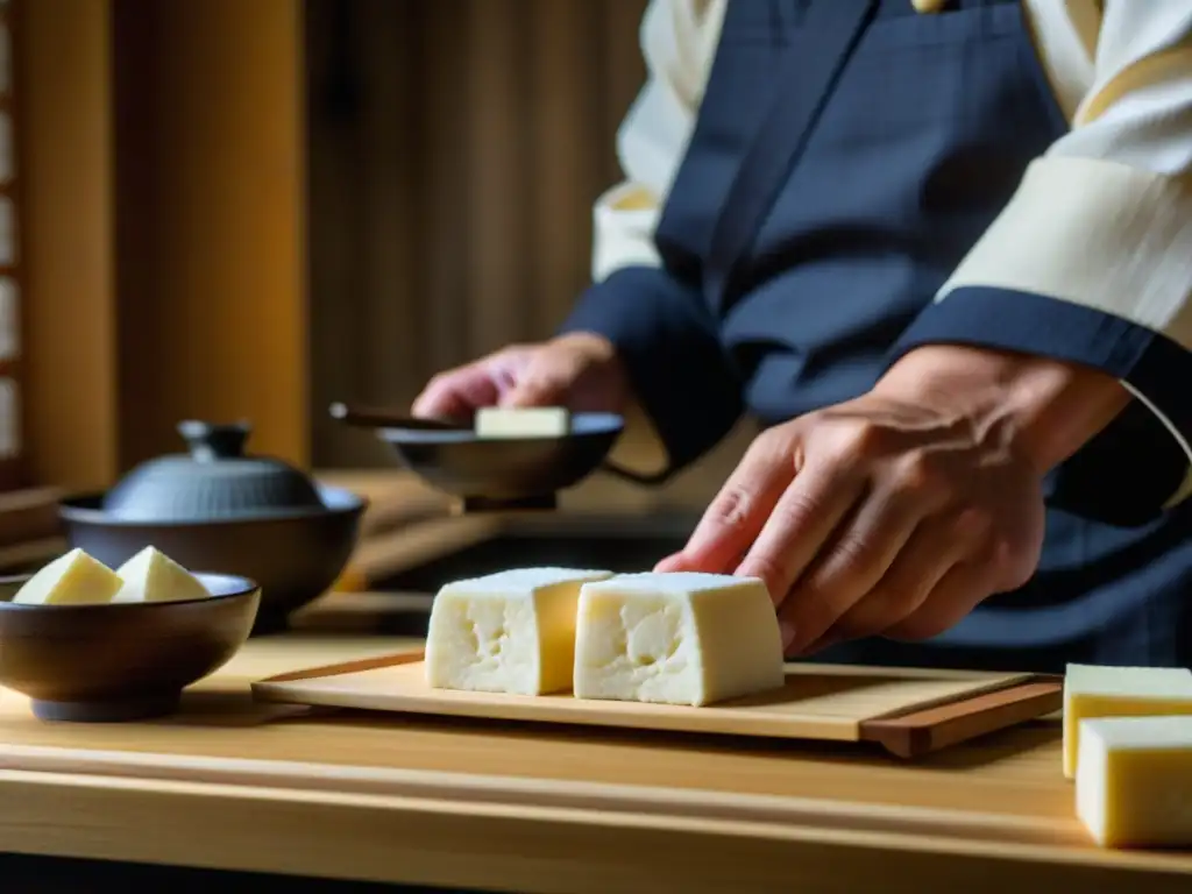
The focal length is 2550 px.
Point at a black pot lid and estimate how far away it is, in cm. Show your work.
Location: (211, 481)
Endpoints: (104, 497), (309, 479)
Size in pixels = √((309 - 104)² + (497 - 479)²) = 206 px
True size ≈ 14.0 cm
Depth = focal length · true size / size in pixels = 2550 · 14.0 / 206 = 173.3 cm
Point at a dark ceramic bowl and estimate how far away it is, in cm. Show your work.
Location: (235, 545)
Endpoints: (65, 533), (349, 554)
Size in pixels = √((349 - 65)² + (554 - 533)²) = 285 px
True size ≈ 19.0 cm
Depth = focal length · true size / size in pixels = 2550 · 19.0 / 285 = 170.0 cm
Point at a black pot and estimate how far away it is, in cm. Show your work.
Location: (226, 519)
Endpoints: (63, 501), (354, 541)
Size in pixels = √((354 - 63)² + (541 - 501)²) = 294 px
True size ≈ 19.9 cm
Depth = focal length · true size / size in pixels = 2550 · 19.9 / 294 = 172.6 cm
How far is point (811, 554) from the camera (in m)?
1.485
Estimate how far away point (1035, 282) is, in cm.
159.7
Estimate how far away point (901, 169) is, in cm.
184.7
